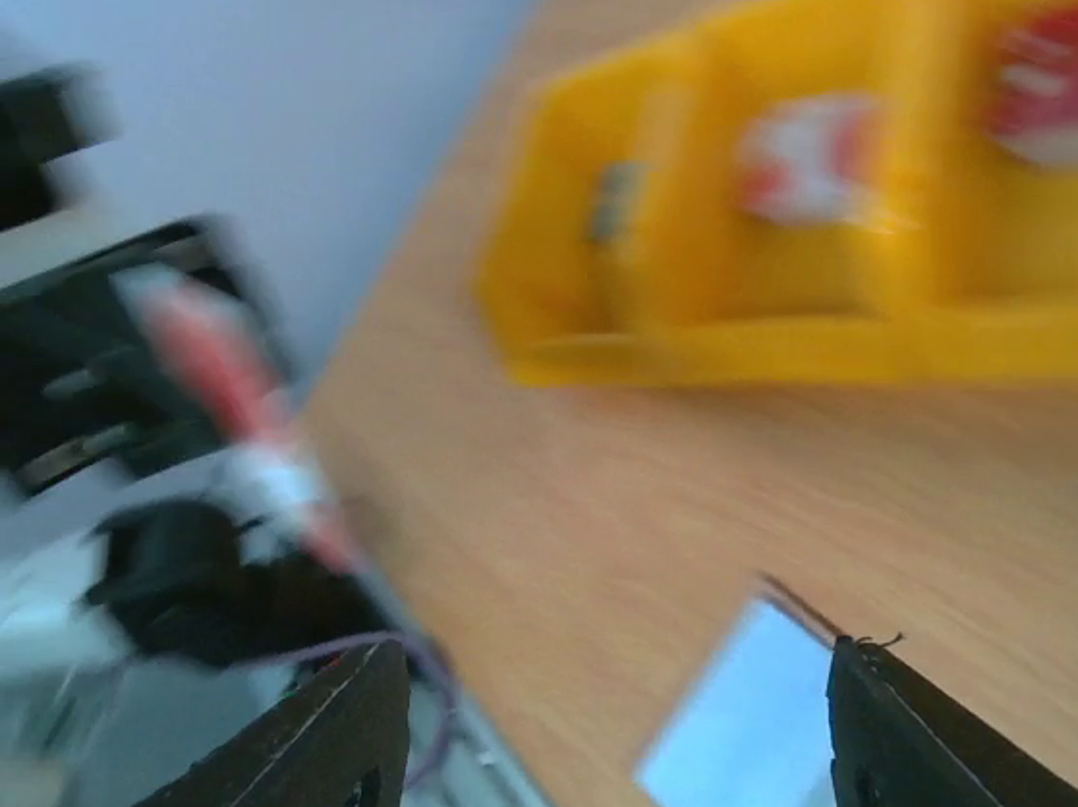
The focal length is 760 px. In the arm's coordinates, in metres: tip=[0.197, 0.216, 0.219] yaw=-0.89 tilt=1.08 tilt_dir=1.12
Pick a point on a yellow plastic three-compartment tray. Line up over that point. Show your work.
Yellow plastic three-compartment tray: pixel (980, 265)
Going straight down, the gripper lands at: (1032, 758)
Error right in the image: about 0.024 m (measured in the arm's xy plane; from this camera angle, the point appears left of the landing spot)
Error up in the image: about 0.180 m
Image right, in the arm's axes = (cos(yaw), sin(yaw)) = (cos(-0.89), sin(-0.89)) = (0.629, -0.777)
Image up, in the arm's axes = (-sin(yaw), cos(yaw)) = (0.777, 0.629)
Move = error right * image right + error up * image up = 0.024 * (0.629, -0.777) + 0.180 * (0.777, 0.629) = (0.155, 0.095) m
New position = tip + move = (0.197, 0.216) + (0.155, 0.095) = (0.352, 0.311) m
Distance to move = sqrt(0.155^2 + 0.095^2) = 0.182 m
Already lined up (within 0.02 m)? 0.182 >= 0.02, so no
